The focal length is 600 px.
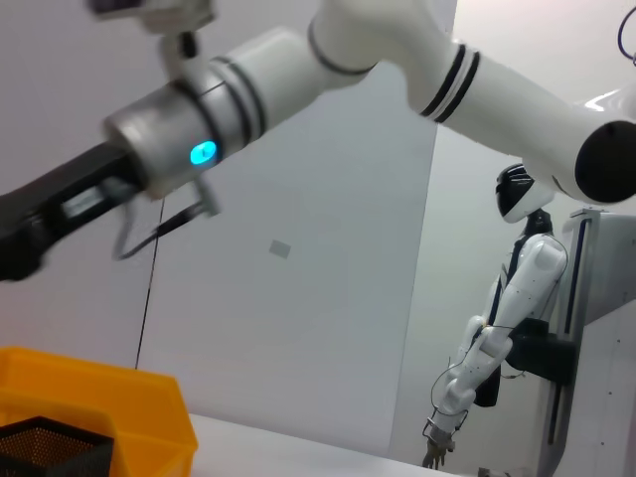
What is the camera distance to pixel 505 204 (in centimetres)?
207.7

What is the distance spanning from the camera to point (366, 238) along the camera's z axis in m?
0.877

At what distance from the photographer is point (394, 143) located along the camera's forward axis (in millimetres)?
877

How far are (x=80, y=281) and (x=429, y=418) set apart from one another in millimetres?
1524

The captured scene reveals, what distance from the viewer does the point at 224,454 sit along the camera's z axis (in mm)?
760

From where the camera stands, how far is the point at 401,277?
33.93 inches

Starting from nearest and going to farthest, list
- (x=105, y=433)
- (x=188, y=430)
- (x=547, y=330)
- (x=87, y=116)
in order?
(x=105, y=433), (x=188, y=430), (x=87, y=116), (x=547, y=330)

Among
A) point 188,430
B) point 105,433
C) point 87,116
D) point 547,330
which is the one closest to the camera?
point 105,433

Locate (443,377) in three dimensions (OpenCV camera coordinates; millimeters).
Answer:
(453, 467, 2084)

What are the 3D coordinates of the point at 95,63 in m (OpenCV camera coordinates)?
(-0.273, -0.226, 0.773)

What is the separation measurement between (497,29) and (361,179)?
1.857 metres

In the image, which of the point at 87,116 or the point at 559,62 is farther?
the point at 559,62

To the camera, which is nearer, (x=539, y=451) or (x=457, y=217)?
(x=539, y=451)

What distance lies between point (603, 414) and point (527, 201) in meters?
0.700

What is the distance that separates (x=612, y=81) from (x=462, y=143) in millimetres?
600

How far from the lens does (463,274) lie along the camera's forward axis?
2457mm

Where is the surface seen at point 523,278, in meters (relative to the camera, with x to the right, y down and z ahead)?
(0.656, 0.117, 1.887)

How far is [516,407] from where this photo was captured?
92.73 inches

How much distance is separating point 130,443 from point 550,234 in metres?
1.739

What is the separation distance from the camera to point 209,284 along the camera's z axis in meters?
0.923

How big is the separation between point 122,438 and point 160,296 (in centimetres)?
35.2

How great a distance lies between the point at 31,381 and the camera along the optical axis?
0.620 meters
